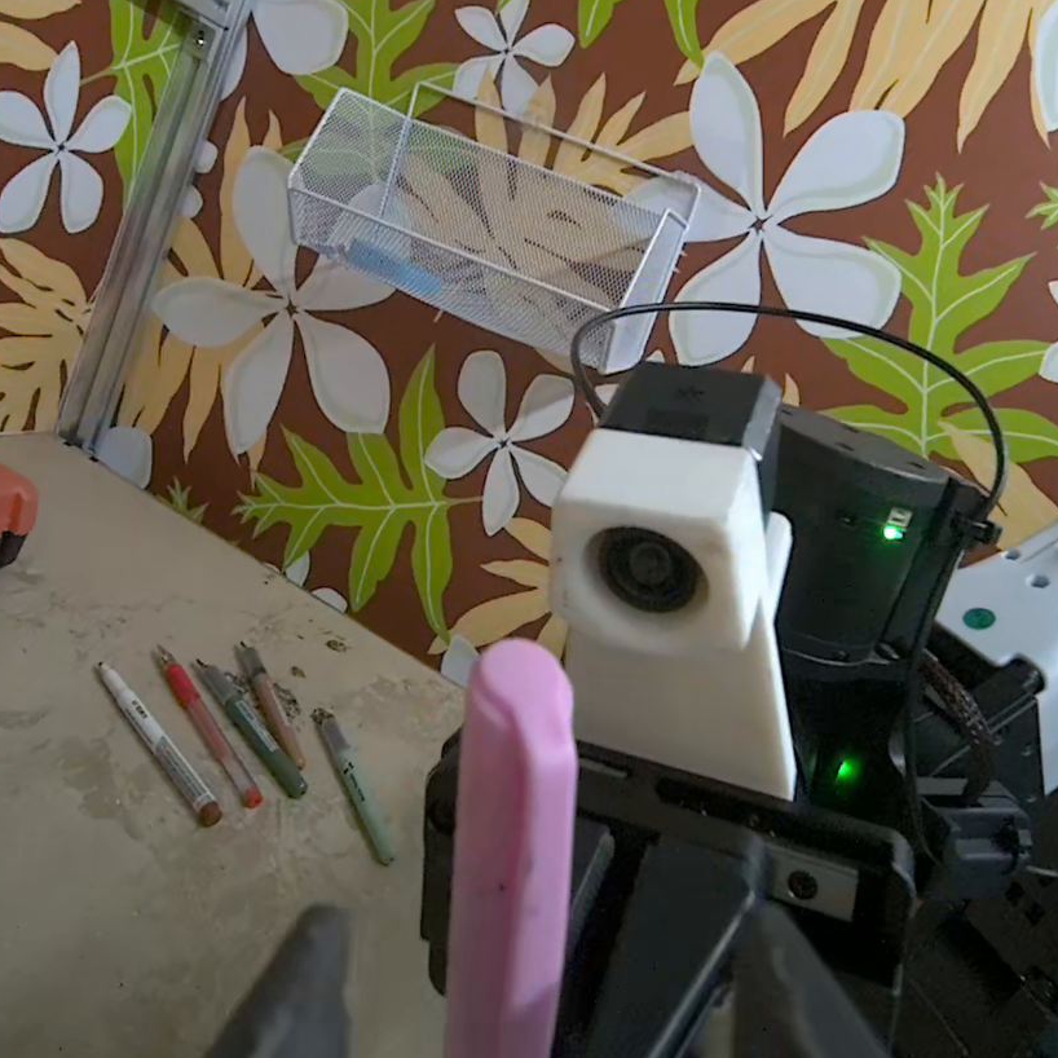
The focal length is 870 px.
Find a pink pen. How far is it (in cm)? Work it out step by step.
Position in the image: (514, 746)
Opposite edges: (450, 942), (564, 949)
Apparent size = sqrt((564 - 450)**2 + (949 - 942)**2) = 114 px
Actual size ~ 1.2 cm
Depth = focal length * actual size / apparent size = 870 * 1.2 / 114 = 9.2 cm
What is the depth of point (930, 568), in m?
0.232
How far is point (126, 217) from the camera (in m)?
0.794
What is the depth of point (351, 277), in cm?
77.5
